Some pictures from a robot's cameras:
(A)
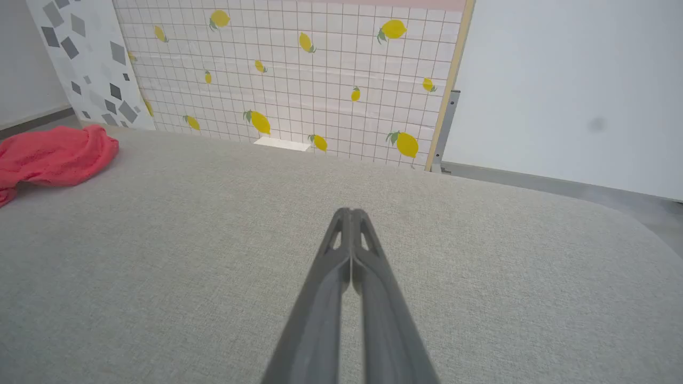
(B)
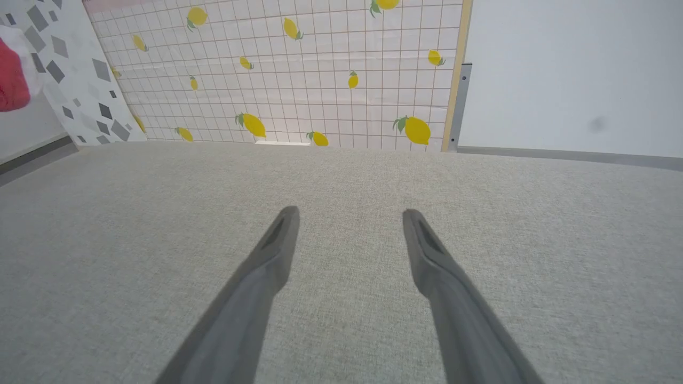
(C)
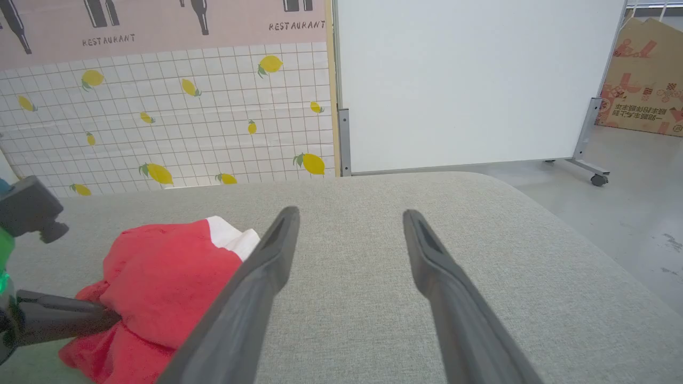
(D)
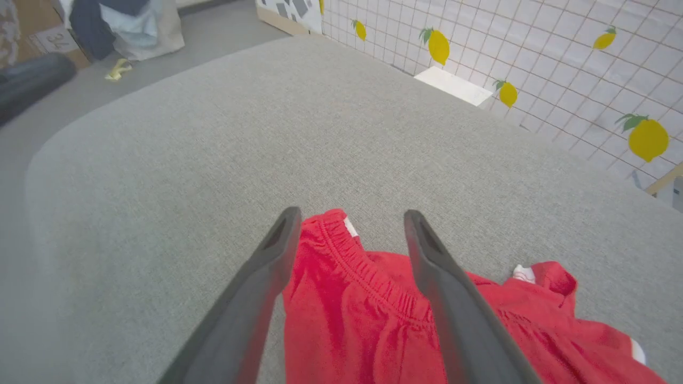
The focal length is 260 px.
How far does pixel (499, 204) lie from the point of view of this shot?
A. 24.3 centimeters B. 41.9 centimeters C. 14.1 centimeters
A

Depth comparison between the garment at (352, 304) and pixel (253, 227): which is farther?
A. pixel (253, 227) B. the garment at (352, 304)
A

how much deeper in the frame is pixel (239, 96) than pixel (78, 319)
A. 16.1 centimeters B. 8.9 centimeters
A

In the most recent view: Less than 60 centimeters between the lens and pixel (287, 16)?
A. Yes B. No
B

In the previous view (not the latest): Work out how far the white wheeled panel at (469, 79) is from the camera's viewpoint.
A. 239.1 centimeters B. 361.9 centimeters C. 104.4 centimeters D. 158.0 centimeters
C

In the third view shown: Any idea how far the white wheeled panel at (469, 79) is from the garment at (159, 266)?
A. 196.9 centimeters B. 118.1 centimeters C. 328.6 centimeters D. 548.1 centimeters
B

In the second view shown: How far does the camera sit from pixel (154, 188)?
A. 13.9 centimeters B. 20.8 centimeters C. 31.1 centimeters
C

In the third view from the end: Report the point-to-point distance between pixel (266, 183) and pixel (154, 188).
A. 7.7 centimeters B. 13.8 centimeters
B

